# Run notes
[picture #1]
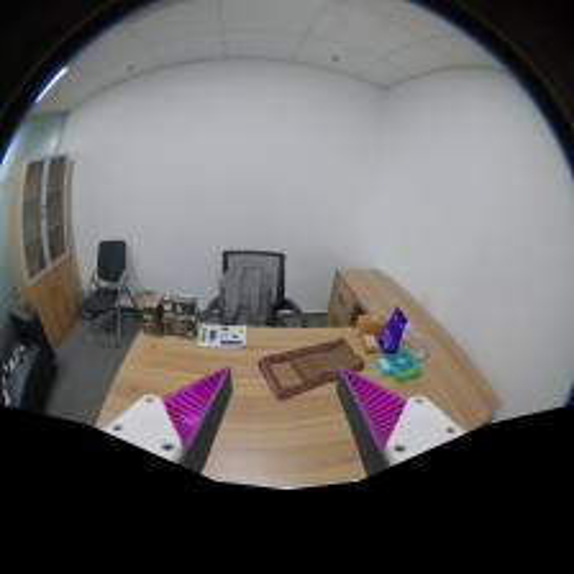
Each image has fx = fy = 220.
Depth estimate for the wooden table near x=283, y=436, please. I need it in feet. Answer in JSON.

{"value_ft": 1.7}

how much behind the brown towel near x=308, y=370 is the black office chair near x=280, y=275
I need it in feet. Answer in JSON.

{"value_ft": 2.4}

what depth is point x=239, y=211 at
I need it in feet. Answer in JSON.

{"value_ft": 5.9}

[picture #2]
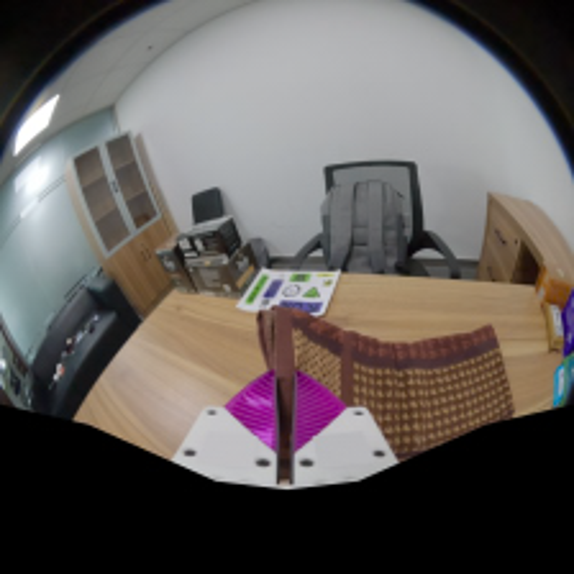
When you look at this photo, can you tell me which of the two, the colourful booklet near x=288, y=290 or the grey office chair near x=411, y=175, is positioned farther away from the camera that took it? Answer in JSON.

{"value": "grey office chair"}

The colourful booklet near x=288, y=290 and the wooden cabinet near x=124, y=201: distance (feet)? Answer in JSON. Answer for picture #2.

{"value_ft": 6.9}

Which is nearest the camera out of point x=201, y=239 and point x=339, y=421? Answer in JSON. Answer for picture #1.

{"value": "point x=339, y=421"}

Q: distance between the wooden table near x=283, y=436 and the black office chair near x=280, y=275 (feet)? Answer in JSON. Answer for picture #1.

{"value_ft": 3.5}

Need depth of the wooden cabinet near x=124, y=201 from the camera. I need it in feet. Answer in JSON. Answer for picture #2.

{"value_ft": 5.2}

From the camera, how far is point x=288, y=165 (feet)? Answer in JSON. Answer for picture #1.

{"value_ft": 5.5}

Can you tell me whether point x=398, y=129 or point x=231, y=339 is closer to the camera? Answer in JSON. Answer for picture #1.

{"value": "point x=231, y=339"}

